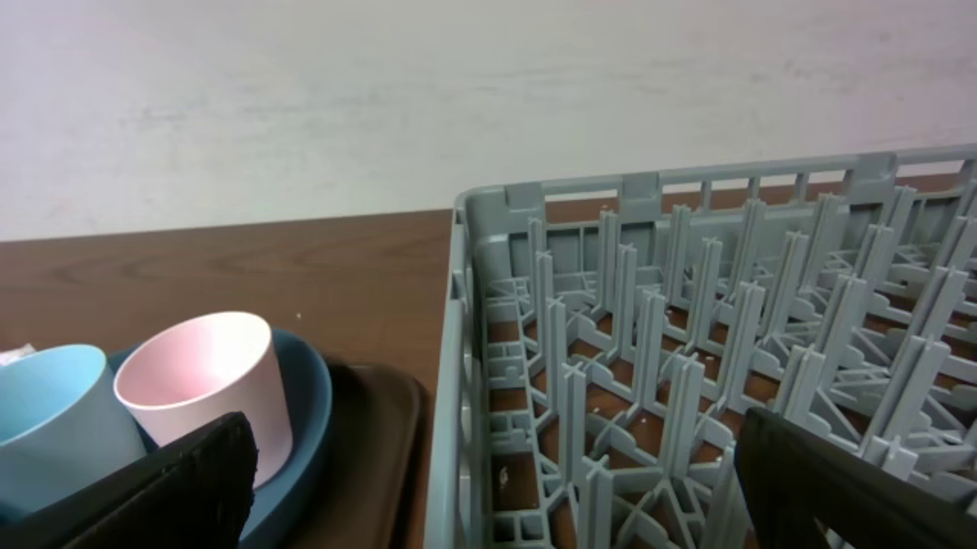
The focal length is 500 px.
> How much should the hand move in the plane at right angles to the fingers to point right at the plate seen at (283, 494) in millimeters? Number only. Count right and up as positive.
[-94, -119]
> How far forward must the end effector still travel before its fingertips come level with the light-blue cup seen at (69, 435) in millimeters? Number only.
105
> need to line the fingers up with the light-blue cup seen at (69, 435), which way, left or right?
left
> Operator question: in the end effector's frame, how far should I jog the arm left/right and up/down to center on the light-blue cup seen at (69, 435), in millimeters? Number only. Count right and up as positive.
[-196, -95]
